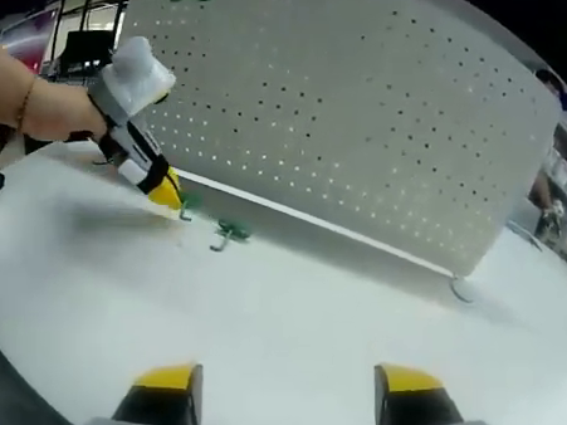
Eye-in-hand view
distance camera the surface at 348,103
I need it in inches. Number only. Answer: 12.5
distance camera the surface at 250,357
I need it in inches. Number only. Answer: 7.9
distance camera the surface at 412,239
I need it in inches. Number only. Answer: 15.1
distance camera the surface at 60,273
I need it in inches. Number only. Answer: 7.9
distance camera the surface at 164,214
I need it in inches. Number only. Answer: 13.1
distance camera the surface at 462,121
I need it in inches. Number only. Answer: 11.2
